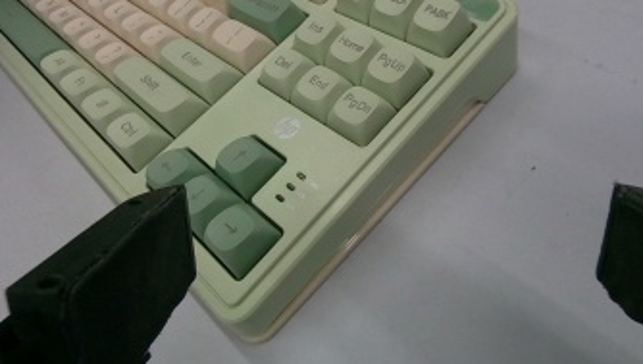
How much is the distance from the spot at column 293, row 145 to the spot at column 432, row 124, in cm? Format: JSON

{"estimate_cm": 4.8}

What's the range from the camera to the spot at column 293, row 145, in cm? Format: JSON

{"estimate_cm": 14.5}

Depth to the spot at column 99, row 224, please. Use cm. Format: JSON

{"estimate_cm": 7.7}

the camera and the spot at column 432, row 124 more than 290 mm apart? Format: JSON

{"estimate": false}

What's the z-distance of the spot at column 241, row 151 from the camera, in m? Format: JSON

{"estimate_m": 0.143}

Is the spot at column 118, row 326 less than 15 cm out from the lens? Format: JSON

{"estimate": true}

